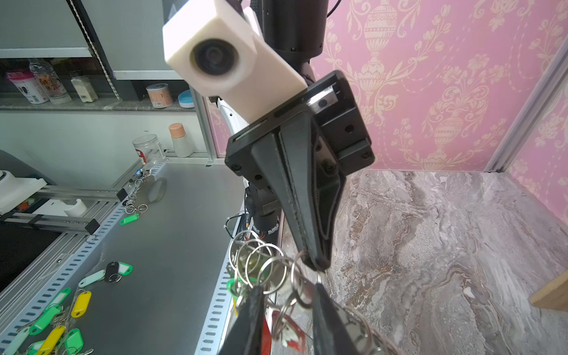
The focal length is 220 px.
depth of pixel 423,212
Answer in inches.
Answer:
~23.2 inches
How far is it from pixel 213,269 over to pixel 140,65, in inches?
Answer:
~26.6 inches
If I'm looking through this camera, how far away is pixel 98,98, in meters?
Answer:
~0.890 meters
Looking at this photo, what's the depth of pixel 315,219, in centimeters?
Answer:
~11.3 centimeters
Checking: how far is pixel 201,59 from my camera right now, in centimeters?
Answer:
~9.8 centimeters
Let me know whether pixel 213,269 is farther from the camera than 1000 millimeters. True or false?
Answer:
false
